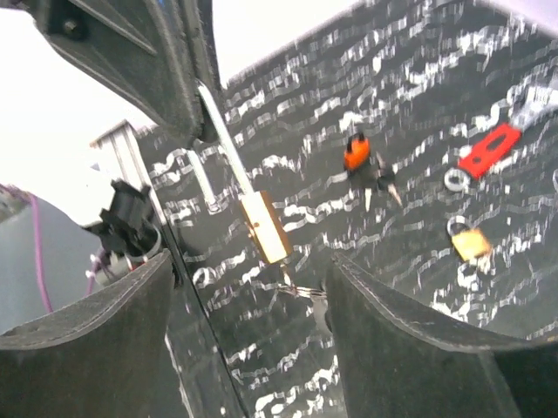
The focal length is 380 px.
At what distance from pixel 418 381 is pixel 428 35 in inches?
30.53

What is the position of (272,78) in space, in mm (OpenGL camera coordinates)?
(-14, 260, -757)

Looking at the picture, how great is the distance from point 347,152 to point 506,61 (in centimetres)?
31.7

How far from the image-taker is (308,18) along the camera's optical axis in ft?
2.629

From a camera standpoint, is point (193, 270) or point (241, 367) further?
point (193, 270)

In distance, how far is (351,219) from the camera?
1.843 ft

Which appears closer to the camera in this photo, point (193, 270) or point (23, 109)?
point (193, 270)

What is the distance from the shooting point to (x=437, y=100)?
0.633 m

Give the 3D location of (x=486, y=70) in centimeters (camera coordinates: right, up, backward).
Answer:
(33.9, 22.8, -64.2)

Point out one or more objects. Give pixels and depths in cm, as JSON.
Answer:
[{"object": "red tag", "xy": [493, 149], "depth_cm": 55.1}, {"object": "dangling key", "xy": [309, 292], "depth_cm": 51.4}, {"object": "padlock", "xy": [265, 226], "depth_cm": 13.6}]

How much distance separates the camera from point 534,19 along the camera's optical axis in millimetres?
670

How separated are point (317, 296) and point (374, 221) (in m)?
0.136

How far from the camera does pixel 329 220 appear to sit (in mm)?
569

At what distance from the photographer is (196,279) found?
1.868 ft

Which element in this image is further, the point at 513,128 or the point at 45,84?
the point at 45,84

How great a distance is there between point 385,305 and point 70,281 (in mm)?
664

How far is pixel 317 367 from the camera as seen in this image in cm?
47.0

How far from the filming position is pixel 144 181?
702mm
